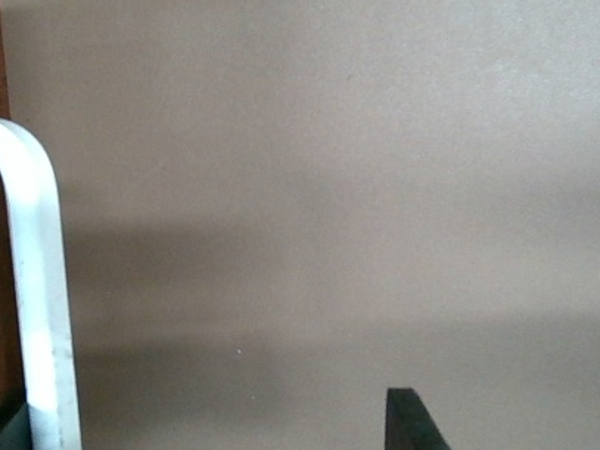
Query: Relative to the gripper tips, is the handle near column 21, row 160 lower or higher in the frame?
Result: higher
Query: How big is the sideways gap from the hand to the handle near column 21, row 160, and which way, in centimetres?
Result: left 4.2 cm
